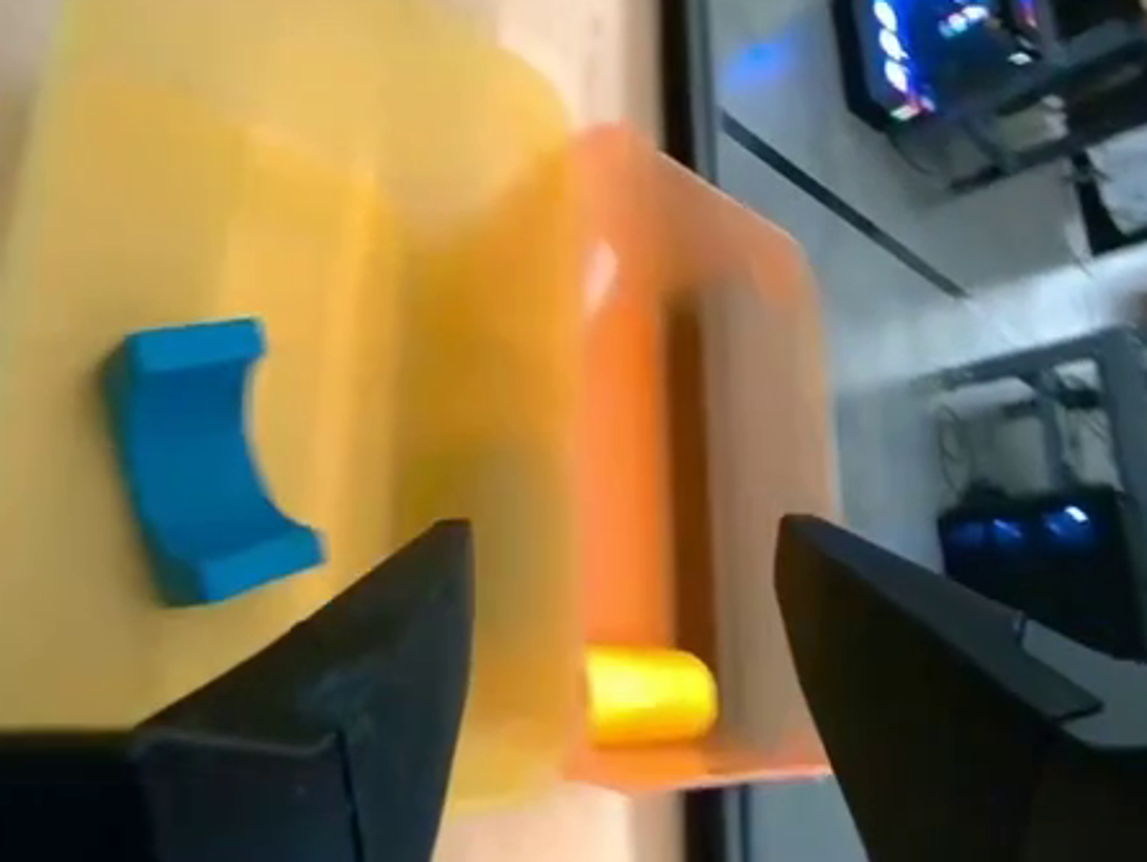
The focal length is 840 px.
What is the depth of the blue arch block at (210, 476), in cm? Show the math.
True size ≈ 5.9 cm
Edge pixels: (171, 327), (242, 593)
Apparent size = √((242 − 171)² + (593 − 327)²) = 275 px
Distance = focal length × true size / apparent size = 840 × 5.9 / 275 = 18.0 cm
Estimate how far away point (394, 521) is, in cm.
24.4
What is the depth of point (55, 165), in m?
0.202
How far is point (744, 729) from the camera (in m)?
0.283
